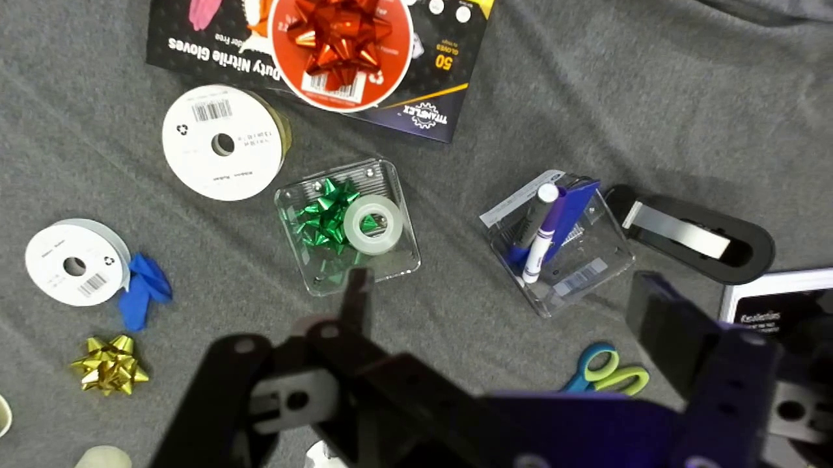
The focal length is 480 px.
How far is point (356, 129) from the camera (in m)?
0.435
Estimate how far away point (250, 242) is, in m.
0.469
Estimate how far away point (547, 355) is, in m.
0.544
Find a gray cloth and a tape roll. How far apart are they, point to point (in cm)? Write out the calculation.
Gray cloth: at (660, 95), depth ≈ 44.9 cm
Tape roll: at (371, 203), depth ≈ 43.0 cm
Offset in the image plane ≈ 28.9 cm
Depth offset = 44.9 - 43.0 = 1.9 cm
Total distance = sqrt(offset in the image plane^2 + depth offset^2) = sqrt(28.9^2 + 1.9^2) = 29.0 cm
